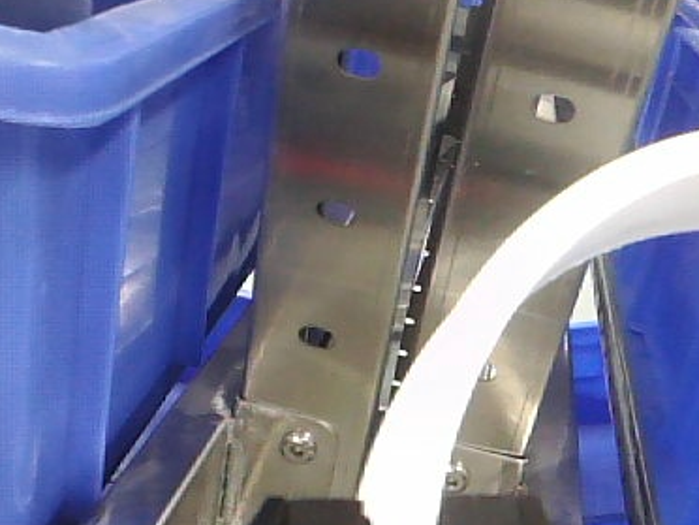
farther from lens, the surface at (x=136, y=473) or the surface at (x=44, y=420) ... the surface at (x=136, y=473)
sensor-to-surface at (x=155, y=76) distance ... 25.3 centimetres
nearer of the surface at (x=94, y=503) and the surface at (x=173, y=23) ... the surface at (x=173, y=23)
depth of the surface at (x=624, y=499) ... 44.0 centimetres
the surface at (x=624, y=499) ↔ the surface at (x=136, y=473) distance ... 23.7 centimetres
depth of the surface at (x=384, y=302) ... 32.7 centimetres
